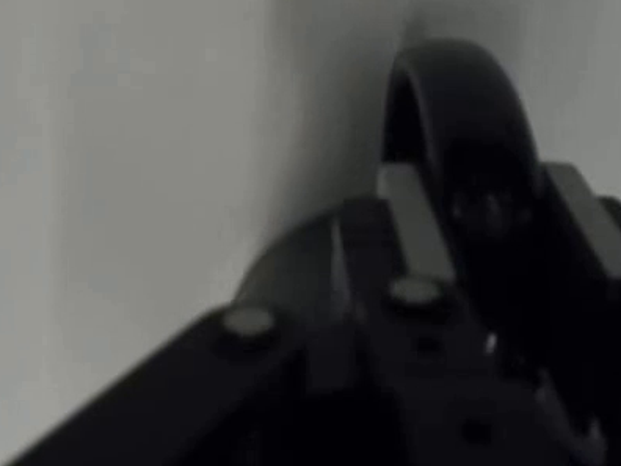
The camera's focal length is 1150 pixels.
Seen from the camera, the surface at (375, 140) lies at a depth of 232mm.
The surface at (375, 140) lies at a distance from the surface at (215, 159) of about 33mm.
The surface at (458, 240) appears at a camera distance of 156mm.
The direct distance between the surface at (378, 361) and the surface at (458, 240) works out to 41mm.
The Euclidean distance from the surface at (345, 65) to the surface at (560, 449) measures 137mm.
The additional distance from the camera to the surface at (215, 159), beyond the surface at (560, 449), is 135mm.
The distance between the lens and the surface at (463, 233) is 156mm.
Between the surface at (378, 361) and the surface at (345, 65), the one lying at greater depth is the surface at (345, 65).
